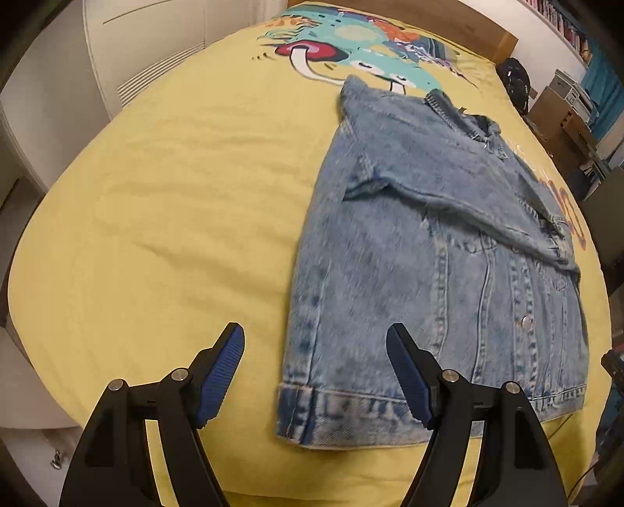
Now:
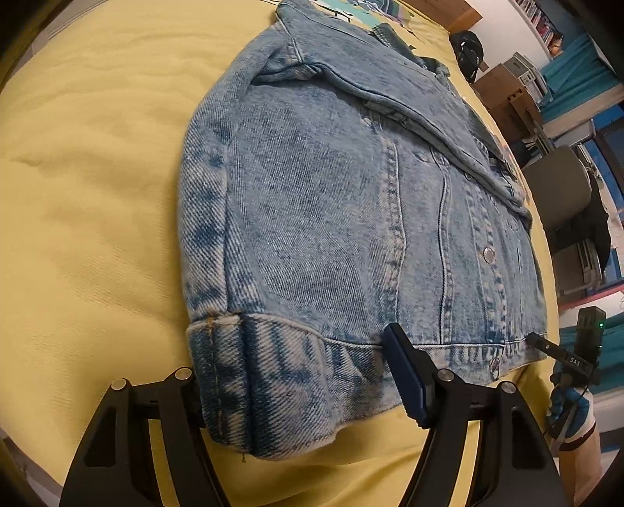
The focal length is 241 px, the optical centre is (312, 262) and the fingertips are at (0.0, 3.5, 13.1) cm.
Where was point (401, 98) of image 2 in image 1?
[453, 193]
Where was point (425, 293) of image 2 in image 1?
[460, 364]
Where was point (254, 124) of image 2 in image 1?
[341, 246]
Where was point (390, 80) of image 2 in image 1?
[443, 175]
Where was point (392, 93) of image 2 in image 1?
[445, 191]
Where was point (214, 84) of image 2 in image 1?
[308, 211]
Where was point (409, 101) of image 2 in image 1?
[460, 194]
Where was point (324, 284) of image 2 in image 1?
[384, 361]
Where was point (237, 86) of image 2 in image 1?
[324, 215]
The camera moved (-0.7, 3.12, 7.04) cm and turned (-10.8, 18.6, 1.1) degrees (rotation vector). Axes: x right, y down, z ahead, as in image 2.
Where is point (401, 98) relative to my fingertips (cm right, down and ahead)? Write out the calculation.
Match in image 1: (453, 193)
Lens distortion: too large to triangulate
Estimated depth ≈ 18.0 cm
Right of the camera ≈ 8.6 cm
Down from the camera ≈ -15.8 cm
Offset = (right, down, depth) - fingertips = (8.6, -15.8, 18.0) - (0.0, 3.5, 13.1) = (8.6, -19.3, 4.9) cm
Would the fingertips close on that exact spot? no
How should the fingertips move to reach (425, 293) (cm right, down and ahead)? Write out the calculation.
Match in image 1: (460, 364)
Lens distortion: too large to triangulate
Estimated depth ≈ 14.8 cm
Right of the camera ≈ 7.6 cm
Down from the camera ≈ 2.1 cm
Offset = (right, down, depth) - fingertips = (7.6, 2.1, 14.8) - (0.0, 3.5, 13.1) = (7.6, -1.4, 1.7) cm
Would the fingertips close on that exact spot? no
